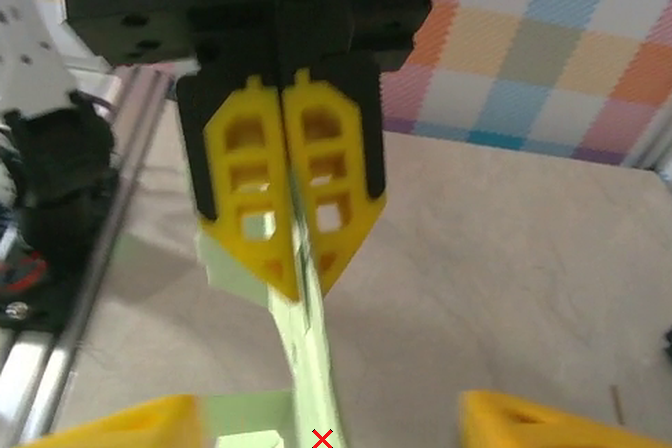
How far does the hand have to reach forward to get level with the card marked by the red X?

About 0.029m

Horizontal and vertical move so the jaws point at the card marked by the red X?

0.002m left; 0.037m down

